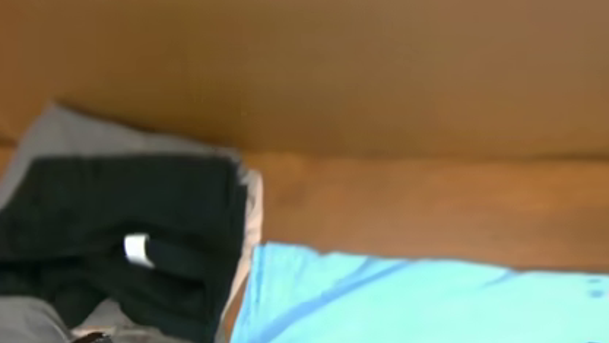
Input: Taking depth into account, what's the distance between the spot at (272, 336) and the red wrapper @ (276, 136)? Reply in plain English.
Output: There isn't a red wrapper in this view.
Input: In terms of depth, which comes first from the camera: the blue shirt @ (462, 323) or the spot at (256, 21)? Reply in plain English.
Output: I'd say the spot at (256, 21).
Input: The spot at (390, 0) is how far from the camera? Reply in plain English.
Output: The depth is 42 cm.
